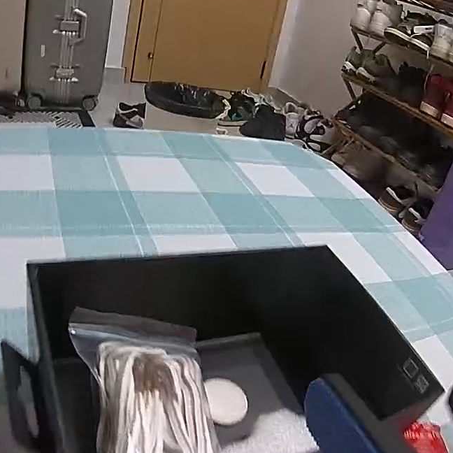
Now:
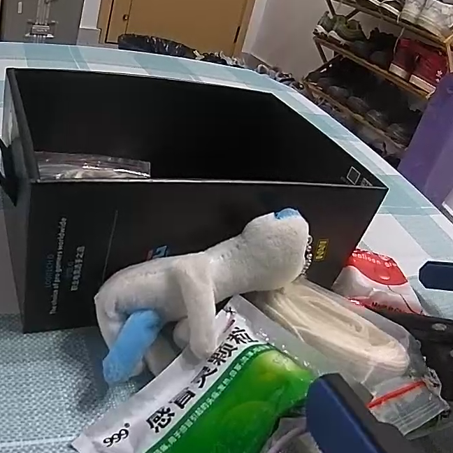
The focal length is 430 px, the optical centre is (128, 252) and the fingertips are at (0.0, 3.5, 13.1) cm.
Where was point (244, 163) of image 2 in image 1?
[292, 328]
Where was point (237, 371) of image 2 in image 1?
out of view
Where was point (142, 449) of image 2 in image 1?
out of view
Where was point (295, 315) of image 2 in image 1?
out of view
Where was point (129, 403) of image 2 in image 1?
out of view
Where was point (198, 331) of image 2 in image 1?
out of view
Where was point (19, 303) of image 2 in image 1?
out of view
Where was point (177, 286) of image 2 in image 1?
out of view
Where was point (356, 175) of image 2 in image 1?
[413, 370]
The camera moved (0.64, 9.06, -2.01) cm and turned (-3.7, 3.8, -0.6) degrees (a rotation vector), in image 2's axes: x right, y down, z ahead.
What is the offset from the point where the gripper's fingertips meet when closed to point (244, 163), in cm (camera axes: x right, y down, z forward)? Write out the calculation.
In image 1: (292, 328)
Lens distortion: noticeable, but triangulation still works here
Without the rotation = (292, 328) rotated by (3.7, -3.8, 0.6) degrees = (258, 300)
Shift in y = 300 - 163 = 137 px
Pixels from centre = 300 - 252 = 48 px
Depth = (focal length * move down - pixels from centre * move ahead) / shift = (430 * 9.06 - 48 * (-2.01)) / 137 = (3895.8 - (-96.48)) / 137 = 3992.28 / 137 = 29.1 cm
Right of the camera ≈ 8.2 cm
Down from the camera ≈ -6.3 cm
Offset = (right, down, depth) - fingertips = (8.2, -6.3, 29.1) - (0.0, 3.5, 13.1) = (8.2, -9.8, 16.0) cm
Between the fingers? no
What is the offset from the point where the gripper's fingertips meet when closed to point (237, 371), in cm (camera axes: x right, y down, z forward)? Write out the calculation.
In image 1: out of view, so can't triangulate
Depth ≈ 13.5 cm
Right of the camera ≈ 3.6 cm
Down from the camera ≈ 3.9 cm
Offset = (right, down, depth) - fingertips = (3.6, 3.9, 13.5) - (0.0, 3.5, 13.1) = (3.6, 0.4, 0.4) cm
Between the fingers? maybe
